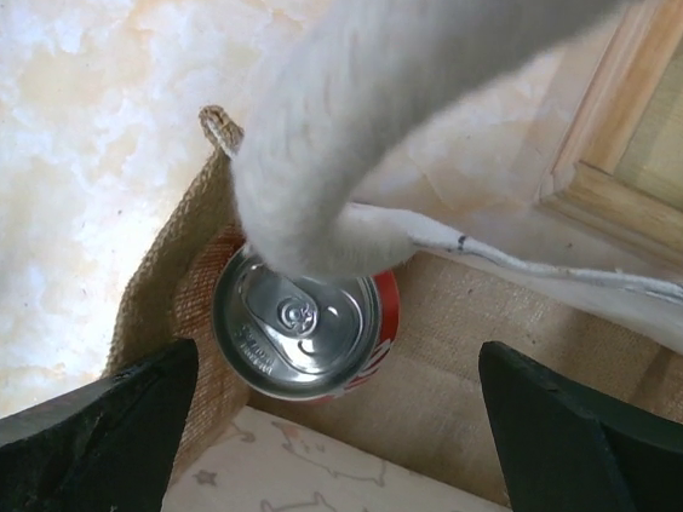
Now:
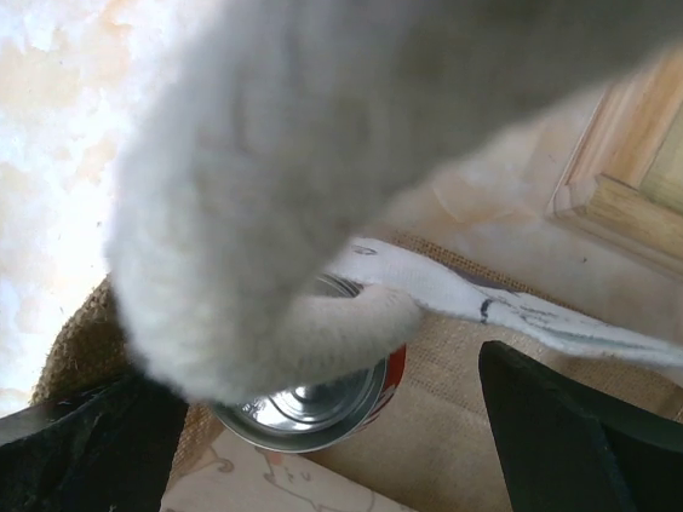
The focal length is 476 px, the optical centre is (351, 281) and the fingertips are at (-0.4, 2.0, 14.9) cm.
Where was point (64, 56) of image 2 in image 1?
[91, 58]
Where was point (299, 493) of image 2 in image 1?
[316, 461]
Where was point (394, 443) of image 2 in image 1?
[400, 414]
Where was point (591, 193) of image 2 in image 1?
[570, 178]
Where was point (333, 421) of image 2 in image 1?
[335, 372]
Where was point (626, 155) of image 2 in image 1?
[601, 144]
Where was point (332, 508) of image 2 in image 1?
[347, 475]
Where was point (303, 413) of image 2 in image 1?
[308, 365]
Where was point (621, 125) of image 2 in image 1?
[598, 117]
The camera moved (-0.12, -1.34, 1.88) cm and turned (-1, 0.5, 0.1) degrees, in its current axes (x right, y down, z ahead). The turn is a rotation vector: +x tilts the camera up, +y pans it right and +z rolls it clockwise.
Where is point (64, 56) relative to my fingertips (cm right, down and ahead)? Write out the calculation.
Match in image 1: (91, 58)
Lens distortion: small
Without the rotation = (91, 58) rotated by (1, -0.5, -0.1) degrees = (83, 47)
Shift in x = 83 - 64 = 19 px
Pixels from centre = 83 - 351 = -268 px
Depth = (focal length × move right - pixels from centre × move ahead) / shift = (476 × (-0.12) - (-268) × 1.88) / 19 = (-57.12 - (-503.84)) / 19 = 446.72 / 19 = 23.5 cm
Right of the camera ≈ -14.3 cm
Down from the camera ≈ -11.3 cm
From the fingertips = (right, down, depth) - fingertips = (-14.3, -11.3, 23.5) - (-0.4, 2.0, 14.9) = (-13.9, -13.3, 8.6) cm
Between the fingers? no
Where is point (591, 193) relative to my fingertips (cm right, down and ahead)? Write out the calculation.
Match in image 1: (570, 178)
Lens distortion: small
Without the rotation = (570, 178) rotated by (1, -0.5, -0.1) degrees = (566, 169)
Shift in x = 566 - 591 = -25 px
Pixels from centre = 566 - 351 = 215 px
Depth = (focal length × move right - pixels from centre × move ahead) / shift = (476 × (-0.12) - 215 × 1.88) / (-25) = (-57.12 - 404.2) / (-25) = -461.32 / (-25) = 18.5 cm
Right of the camera = (x - centre x) × depth / focal length = (591 - 351) × 18.5 / 476 = 9.3 cm
Down from the camera = (y - centre y) × depth / focal length = (193 - 281) × 18.5 / 476 = -3.4 cm
From the fingertips = (right, down, depth) - fingertips = (9.3, -3.4, 18.5) - (-0.4, 2.0, 14.9) = (9.7, -5.4, 3.6) cm
Between the fingers? no
